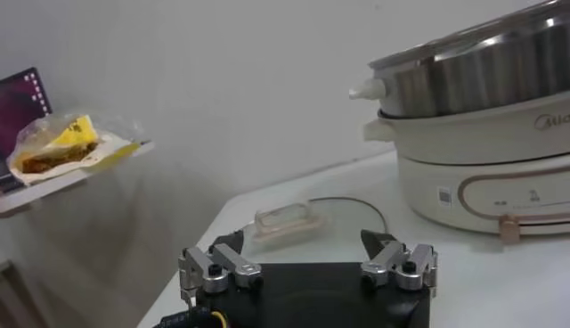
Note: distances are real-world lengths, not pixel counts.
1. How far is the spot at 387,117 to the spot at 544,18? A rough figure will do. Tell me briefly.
That's roughly 18 cm.
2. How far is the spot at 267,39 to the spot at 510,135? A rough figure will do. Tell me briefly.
That's roughly 55 cm.
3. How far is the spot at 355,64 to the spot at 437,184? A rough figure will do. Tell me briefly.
That's roughly 42 cm.
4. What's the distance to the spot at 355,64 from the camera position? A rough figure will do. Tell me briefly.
Looks like 67 cm.
